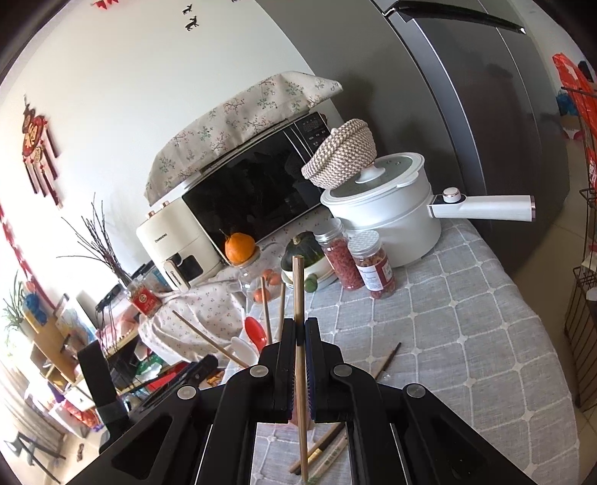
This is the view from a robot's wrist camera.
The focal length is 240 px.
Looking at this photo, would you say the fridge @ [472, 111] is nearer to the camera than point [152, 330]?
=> Yep.
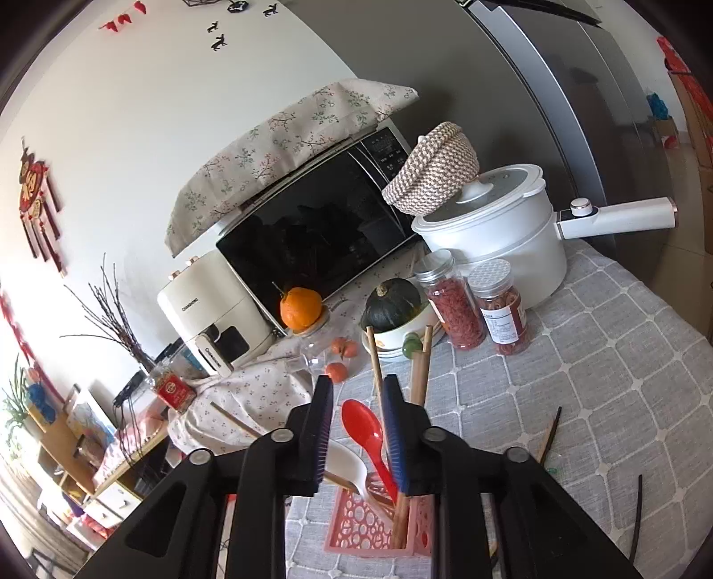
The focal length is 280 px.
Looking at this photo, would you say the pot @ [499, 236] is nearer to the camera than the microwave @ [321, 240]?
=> Yep.
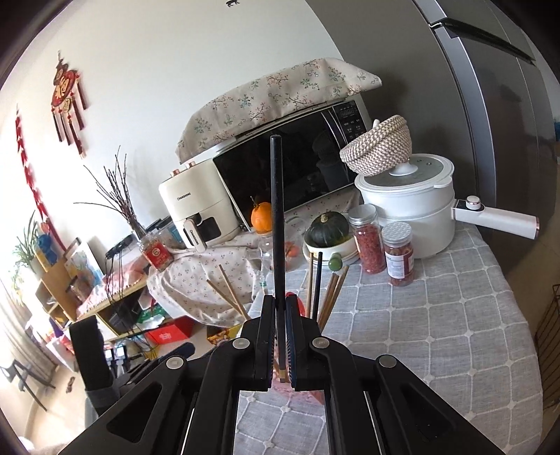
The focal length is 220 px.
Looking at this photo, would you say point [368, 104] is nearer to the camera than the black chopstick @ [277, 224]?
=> Nope.
